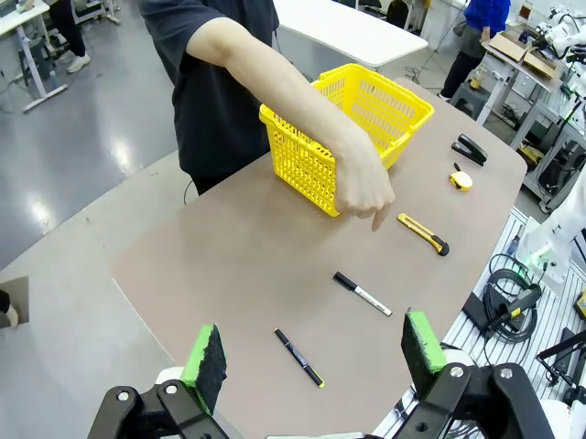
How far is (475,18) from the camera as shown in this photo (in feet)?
6.118

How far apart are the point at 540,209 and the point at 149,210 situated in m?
2.811

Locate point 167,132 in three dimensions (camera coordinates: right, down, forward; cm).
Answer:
(-87.2, -62.8, 217.6)

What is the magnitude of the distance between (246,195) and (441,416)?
0.698 meters

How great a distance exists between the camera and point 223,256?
65.4 cm

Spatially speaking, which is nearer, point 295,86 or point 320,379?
point 295,86

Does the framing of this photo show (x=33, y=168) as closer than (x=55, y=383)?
No

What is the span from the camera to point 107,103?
2.328 m

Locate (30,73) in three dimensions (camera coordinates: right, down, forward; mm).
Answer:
(-2882, -1635, 2579)

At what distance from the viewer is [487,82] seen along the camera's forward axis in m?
2.192

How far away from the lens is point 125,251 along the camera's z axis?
63.9 centimetres

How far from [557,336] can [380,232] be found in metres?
0.708

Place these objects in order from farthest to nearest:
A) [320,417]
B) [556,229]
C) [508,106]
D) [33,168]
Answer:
[508,106] → [33,168] → [556,229] → [320,417]

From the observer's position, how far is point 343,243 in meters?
0.696

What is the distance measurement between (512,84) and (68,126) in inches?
152.41

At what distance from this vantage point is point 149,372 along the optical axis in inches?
49.93

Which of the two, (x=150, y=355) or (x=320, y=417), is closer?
(x=320, y=417)

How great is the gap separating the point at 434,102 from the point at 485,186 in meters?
0.395

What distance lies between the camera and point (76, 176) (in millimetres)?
1871

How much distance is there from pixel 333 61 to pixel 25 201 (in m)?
2.465

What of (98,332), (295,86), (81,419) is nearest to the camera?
(295,86)

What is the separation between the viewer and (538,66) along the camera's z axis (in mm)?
1650

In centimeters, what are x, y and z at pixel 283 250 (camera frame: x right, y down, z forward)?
(-1.5, 6.0, 67.5)
